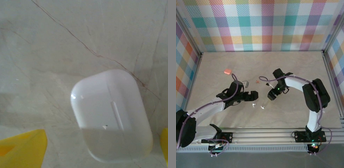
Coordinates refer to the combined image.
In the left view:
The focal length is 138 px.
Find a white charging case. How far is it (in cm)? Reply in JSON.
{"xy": [111, 116], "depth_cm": 8.0}
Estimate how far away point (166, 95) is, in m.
0.090
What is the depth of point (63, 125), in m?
0.114
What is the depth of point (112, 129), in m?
0.080
